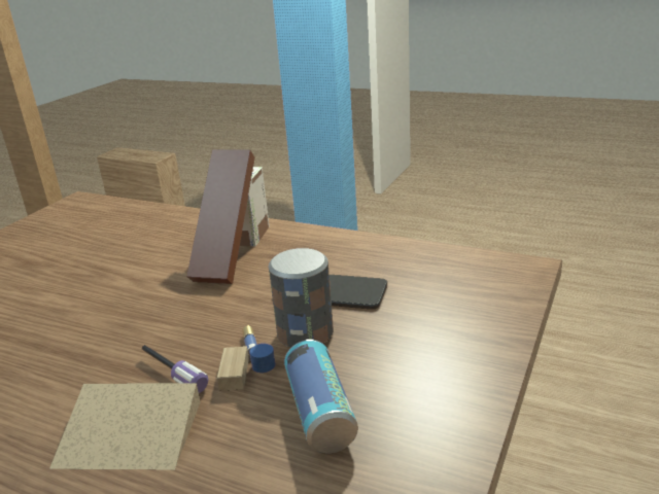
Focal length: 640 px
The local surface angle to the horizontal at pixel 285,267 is 1 deg.
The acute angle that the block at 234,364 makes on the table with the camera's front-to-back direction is 1 deg.
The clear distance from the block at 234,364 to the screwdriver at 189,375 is 12 mm.
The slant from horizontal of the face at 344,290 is 0 deg.
